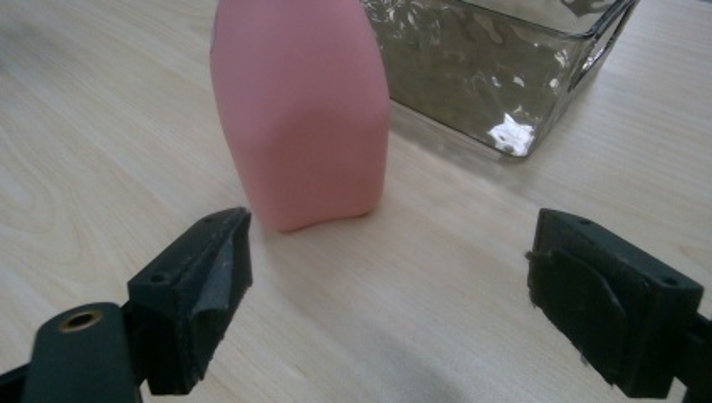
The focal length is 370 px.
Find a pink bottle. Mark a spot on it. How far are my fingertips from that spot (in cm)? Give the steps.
Where the fingertips would meet: at (384, 222), depth ≈ 11.2 cm
Pink bottle: at (299, 88), depth ≈ 12.3 cm
Ahead = object depth − fingertip depth = 12.3 − 11.2 = 1.1 cm
Right of the fingertips ≈ -2.8 cm
Down from the fingertips ≈ -4.5 cm
Distance = √(ahead² + right² + down²) = √(1.1² + (-2.8)² + (-4.5)²) = 5.4 cm
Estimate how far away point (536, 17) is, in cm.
29.9
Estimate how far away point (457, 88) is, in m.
0.210
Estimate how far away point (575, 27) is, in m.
0.283
